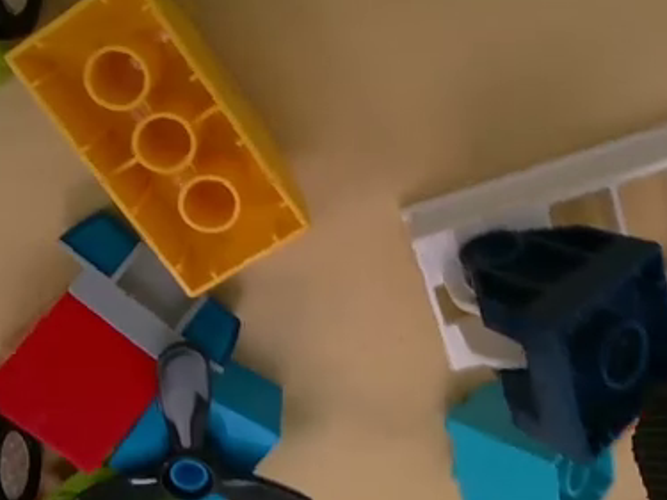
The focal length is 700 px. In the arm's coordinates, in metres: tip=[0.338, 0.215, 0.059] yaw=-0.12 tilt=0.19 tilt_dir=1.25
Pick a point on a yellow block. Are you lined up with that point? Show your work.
Yellow block: pixel (159, 141)
Where the gripper would land: (307, 244)
Error right in the image ≈ -0.032 m
Error up in the image ≈ 0.023 m
Image right, in the arm's axes = (cos(yaw), sin(yaw)) = (cos(-0.12), sin(-0.12)) = (0.993, -0.120)
Image up, in the arm's axes = (-sin(yaw), cos(yaw)) = (0.120, 0.993)
Move = error right * image right + error up * image up = -0.032 * (0.993, -0.120) + 0.023 * (0.120, 0.993) = (-0.029, 0.027) m
New position = tip + move = (0.338, 0.215) + (-0.029, 0.027) = (0.309, 0.242) m
Distance to move = sqrt((-0.029)^2 + 0.027^2) = 0.040 m
Lined up (within 0.02 m)? 0.040 >= 0.02, so no
